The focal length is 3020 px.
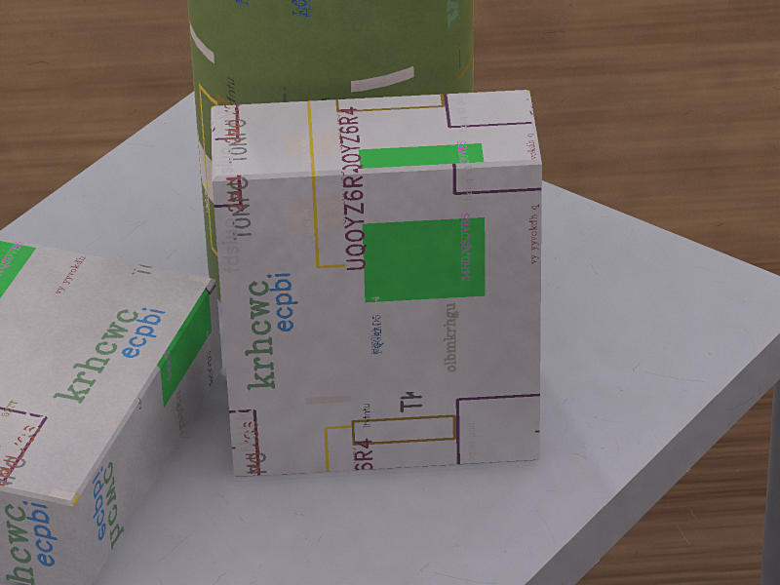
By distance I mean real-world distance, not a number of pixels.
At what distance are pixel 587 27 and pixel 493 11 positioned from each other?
0.041m

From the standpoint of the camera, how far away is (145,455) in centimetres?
68.0

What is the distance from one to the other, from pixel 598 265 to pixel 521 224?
0.103m

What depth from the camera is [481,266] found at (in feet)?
2.153

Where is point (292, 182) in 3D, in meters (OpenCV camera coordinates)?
(-0.021, -0.023, 0.640)

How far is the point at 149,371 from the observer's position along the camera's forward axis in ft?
2.219

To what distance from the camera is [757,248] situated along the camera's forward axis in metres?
1.334

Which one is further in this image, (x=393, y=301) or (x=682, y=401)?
(x=682, y=401)

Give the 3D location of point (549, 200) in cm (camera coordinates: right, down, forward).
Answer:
(4.1, -2.4, 77.2)

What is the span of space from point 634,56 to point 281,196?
64.2cm

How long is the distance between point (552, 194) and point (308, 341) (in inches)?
5.06

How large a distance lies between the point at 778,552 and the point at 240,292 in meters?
0.195

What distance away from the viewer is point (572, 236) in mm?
760

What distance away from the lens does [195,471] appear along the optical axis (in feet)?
2.271

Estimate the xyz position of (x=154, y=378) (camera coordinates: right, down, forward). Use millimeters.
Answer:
(-53, 19, 676)

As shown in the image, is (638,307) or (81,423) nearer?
(81,423)

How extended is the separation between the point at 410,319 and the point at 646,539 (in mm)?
406

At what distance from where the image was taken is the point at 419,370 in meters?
0.673

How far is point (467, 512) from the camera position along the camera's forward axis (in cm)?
67.9

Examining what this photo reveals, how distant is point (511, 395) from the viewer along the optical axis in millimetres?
679

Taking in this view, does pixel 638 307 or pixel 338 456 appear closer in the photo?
pixel 338 456
